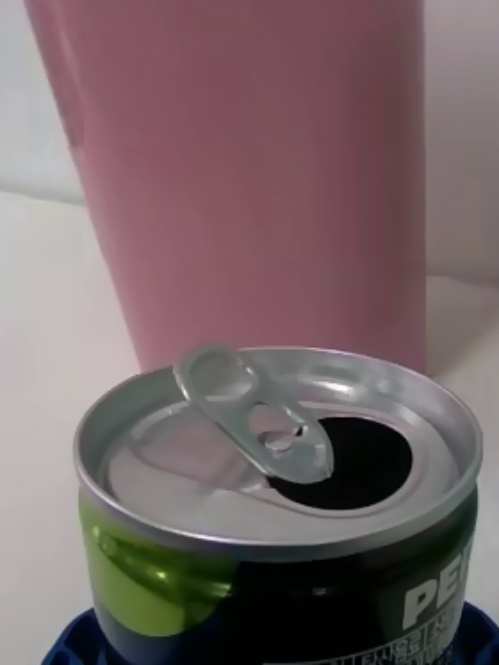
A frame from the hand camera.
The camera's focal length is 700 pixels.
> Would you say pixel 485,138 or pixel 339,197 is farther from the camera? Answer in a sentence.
In this photo, of pixel 485,138 and pixel 339,197, the more distant one is pixel 485,138.
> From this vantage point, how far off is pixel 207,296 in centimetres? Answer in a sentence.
The estimated depth of pixel 207,296 from the camera is 28.3 cm.
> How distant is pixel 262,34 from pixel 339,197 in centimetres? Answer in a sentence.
The actual distance between pixel 339,197 and pixel 262,34 is close to 6.4 cm.
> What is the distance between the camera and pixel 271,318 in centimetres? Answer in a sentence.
From where the picture was taken, pixel 271,318 is about 28.3 cm away.
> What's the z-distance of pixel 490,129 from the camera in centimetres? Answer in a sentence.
Pixel 490,129 sits 38.7 cm from the camera.
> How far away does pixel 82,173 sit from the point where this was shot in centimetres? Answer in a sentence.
Pixel 82,173 is at a depth of 29.0 cm.
